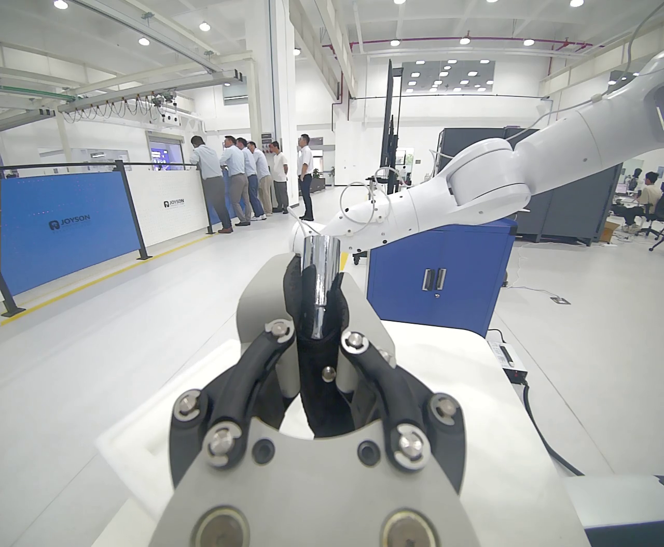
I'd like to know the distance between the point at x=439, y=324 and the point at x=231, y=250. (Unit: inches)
I get 112.2 inches.
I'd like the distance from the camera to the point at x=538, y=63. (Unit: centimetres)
Approximately 529.4 centimetres.
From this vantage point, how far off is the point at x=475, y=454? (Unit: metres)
0.371 metres or so.
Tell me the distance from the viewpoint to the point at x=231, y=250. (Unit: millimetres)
Roughly 3394 millimetres.
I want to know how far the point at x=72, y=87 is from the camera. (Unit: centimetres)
Looks like 498.1 centimetres.
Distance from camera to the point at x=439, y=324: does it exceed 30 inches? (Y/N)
Y
